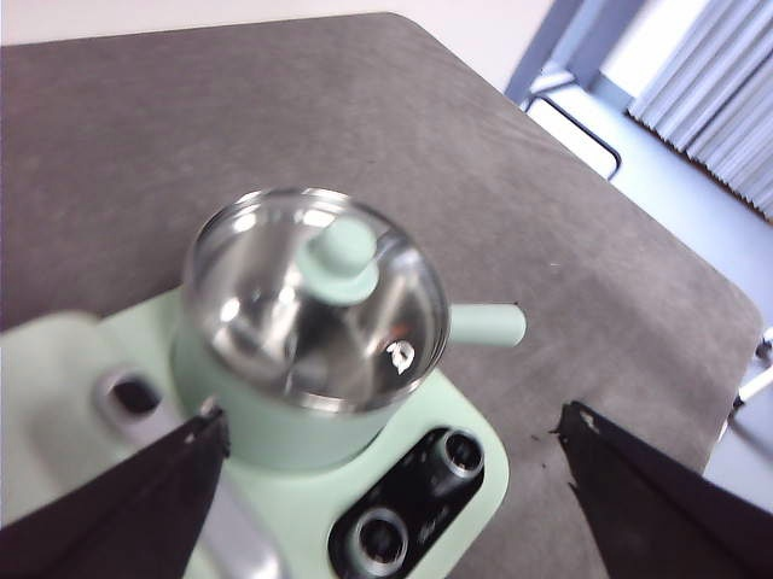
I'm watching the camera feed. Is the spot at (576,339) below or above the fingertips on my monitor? Above.
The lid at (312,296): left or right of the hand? Left.
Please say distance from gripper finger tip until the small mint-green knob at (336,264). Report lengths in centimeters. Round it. 18 cm.
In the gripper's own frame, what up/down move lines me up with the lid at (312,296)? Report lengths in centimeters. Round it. 4 cm down.
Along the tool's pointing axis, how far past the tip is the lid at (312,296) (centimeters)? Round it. 17 cm.
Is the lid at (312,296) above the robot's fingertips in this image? Yes.
